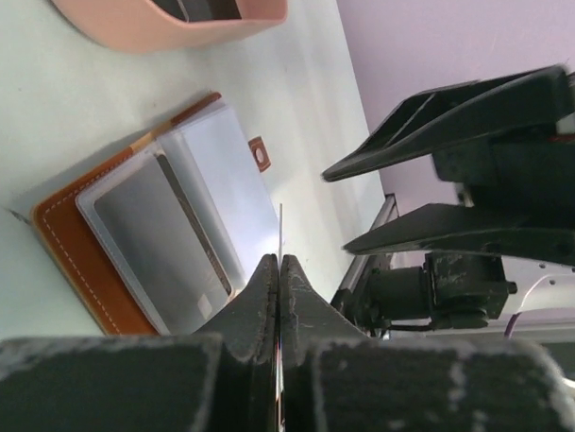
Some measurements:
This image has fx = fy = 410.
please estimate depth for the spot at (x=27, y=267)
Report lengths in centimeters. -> 13.9
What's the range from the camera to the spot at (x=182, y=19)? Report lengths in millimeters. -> 222
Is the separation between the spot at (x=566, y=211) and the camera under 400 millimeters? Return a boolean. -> True
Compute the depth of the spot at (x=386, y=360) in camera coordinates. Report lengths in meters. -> 0.033
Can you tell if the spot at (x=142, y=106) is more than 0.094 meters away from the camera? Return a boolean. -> True
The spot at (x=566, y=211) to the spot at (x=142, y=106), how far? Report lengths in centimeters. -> 21.8
